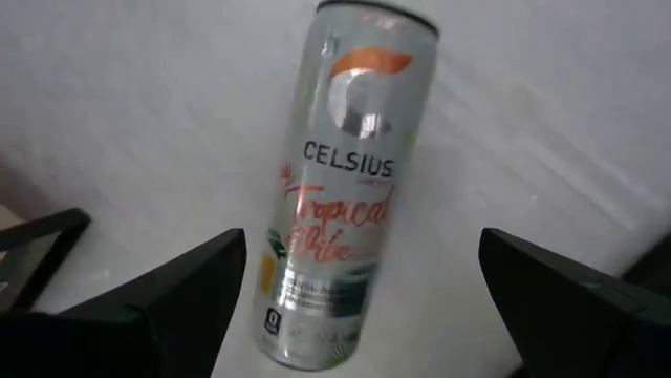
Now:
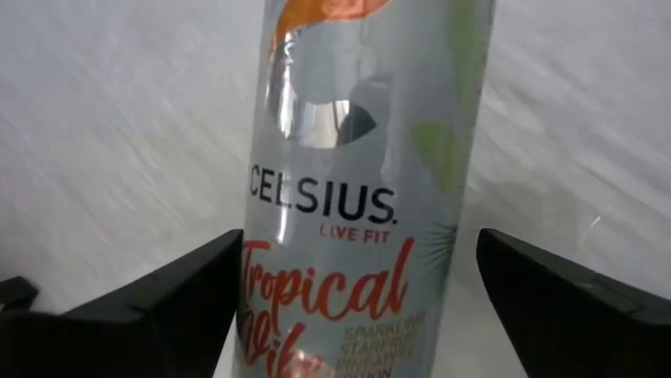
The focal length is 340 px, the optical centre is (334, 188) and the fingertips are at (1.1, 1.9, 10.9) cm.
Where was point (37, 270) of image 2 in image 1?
[88, 205]
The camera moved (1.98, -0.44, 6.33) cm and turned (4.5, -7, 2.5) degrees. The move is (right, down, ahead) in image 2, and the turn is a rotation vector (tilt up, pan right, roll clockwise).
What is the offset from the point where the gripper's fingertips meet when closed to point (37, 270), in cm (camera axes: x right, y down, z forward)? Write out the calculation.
In image 1: (88, 205)
Lens distortion: small
With the camera's turn undone = (88, 205) rotated by (-4.5, 7, -2.5) degrees = (146, 239)
Parallax in x = 146 - 37 = 109 px
Pixels from centre = 146 - 334 = -188 px
Depth = (focal length * move right - pixels from centre * move ahead) / parallax = (340 * 1.98 - (-188) * 6.33) / 109 = (673.2 - (-1190.04)) / 109 = 1863.24 / 109 = 17.1 cm
Right of the camera ≈ -15.2 cm
Down from the camera ≈ 4.2 cm
Offset = (right, down, depth) - fingertips = (-15.2, 4.2, 17.1) - (1.1, 1.9, 10.9) = (-16.3, 2.3, 6.2) cm
Between the fingers? no
